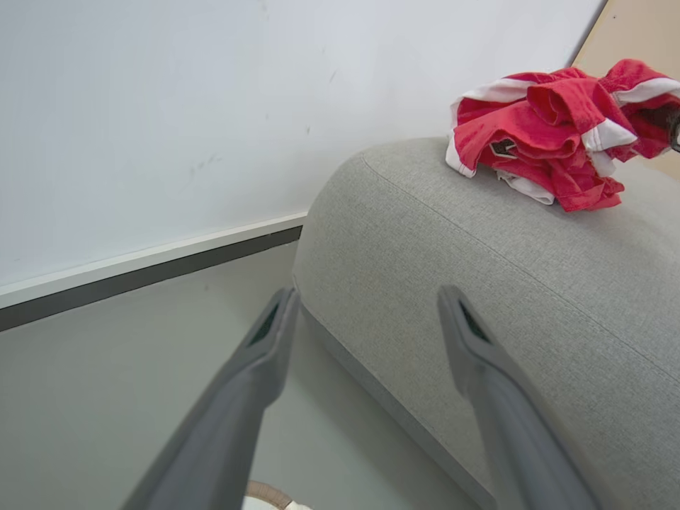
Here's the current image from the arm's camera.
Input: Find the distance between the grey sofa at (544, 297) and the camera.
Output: about 30cm
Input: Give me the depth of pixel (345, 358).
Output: about 48cm
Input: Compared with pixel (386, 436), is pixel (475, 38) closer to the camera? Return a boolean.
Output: false
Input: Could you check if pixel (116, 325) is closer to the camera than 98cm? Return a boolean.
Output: true
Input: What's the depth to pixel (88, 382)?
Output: about 44cm
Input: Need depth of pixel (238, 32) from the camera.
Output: about 46cm
